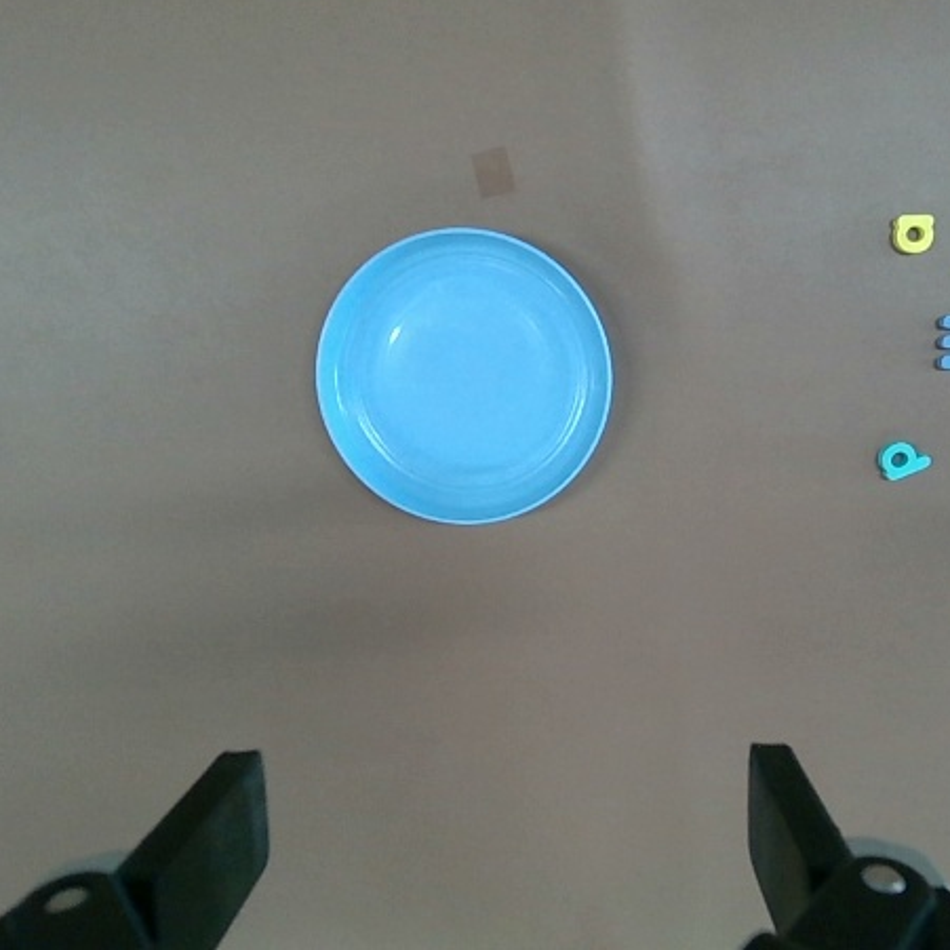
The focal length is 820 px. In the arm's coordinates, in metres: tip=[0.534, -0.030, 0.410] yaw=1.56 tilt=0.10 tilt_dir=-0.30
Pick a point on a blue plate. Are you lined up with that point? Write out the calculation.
Blue plate: at (464, 361)
Where the gripper would land: (564, 435)
Gap right in the picture ≈ -0.069 m
Gap up in the picture ≈ 0.052 m
Picture right, in the arm's axes = (cos(yaw), sin(yaw)) = (cos(1.56), sin(1.56)) = (0.011, 1.000)
Picture up, in the arm's axes = (-sin(yaw), cos(yaw)) = (-1.000, 0.011)
Move = gap right × picture right + gap up × picture up = -0.069 × (0.011, 1.000) + 0.052 × (-1.000, 0.011) = (-0.053, -0.068) m
Goal = tip + move = (0.534, -0.030) + (-0.053, -0.068) = (0.481, -0.098) m
Length of the move = √((-0.053)² + (-0.068)²) = 0.086 m
Lined up (within 0.02 m)? 0.086 ≥ 0.02, so no
